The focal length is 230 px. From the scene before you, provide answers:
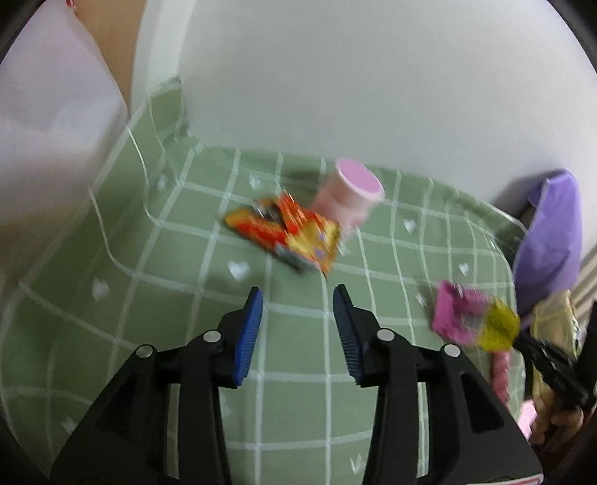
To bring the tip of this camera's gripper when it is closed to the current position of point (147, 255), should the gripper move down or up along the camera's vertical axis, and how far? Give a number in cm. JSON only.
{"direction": "up", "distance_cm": 2.3}

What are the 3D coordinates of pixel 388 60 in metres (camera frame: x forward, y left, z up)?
(0.157, -0.089, 0.173)

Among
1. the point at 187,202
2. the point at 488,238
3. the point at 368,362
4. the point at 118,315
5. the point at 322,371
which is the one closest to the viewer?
the point at 368,362

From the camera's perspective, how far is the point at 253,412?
10.7 cm

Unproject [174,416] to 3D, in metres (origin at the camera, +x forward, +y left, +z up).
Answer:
(0.089, 0.070, -0.102)

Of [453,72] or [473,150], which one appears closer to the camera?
[453,72]

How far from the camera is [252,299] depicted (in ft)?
0.350

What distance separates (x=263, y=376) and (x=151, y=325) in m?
0.078

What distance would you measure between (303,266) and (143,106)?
0.178m

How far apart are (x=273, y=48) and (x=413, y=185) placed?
0.726 feet

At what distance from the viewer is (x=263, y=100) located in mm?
196

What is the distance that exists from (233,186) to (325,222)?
0.096 metres

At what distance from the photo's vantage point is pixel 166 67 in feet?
0.471

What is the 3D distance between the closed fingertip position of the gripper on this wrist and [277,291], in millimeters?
39

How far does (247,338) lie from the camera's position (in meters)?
0.085

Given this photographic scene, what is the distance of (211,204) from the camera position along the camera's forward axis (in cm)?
19.4

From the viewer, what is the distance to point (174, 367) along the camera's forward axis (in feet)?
0.203

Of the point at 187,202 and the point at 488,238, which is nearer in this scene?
the point at 187,202

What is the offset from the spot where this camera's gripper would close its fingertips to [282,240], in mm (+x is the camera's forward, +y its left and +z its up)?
(41, 10, 34)

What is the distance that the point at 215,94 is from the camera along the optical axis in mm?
187

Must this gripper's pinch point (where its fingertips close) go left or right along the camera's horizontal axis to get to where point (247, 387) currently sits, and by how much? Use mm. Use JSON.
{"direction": "left", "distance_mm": 29}

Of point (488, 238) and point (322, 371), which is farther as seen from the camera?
point (488, 238)

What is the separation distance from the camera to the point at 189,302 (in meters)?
0.136

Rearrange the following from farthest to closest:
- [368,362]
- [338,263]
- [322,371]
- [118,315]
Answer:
[338,263], [322,371], [118,315], [368,362]

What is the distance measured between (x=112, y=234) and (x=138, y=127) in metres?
0.074

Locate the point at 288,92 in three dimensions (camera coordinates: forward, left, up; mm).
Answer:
(191, 7, 143)

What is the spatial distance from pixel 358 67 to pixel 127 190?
220 millimetres
